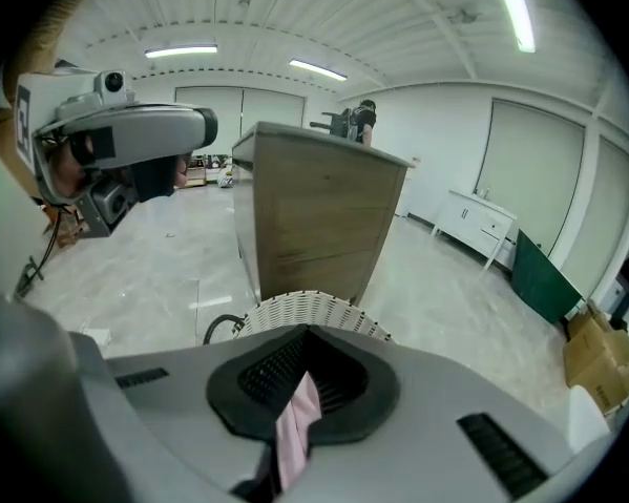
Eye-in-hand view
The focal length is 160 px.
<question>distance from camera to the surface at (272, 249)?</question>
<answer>35.2 cm</answer>
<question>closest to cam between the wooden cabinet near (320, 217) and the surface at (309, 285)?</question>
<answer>the wooden cabinet near (320, 217)</answer>
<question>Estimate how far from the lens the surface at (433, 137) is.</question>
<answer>214.6 cm</answer>
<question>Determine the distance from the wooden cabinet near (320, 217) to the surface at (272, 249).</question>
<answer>13.5 cm</answer>
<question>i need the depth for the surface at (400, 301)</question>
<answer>96.5 cm</answer>
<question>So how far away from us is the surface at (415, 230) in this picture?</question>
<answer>230.9 cm</answer>
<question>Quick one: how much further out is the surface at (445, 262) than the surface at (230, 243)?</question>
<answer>23.9 cm</answer>
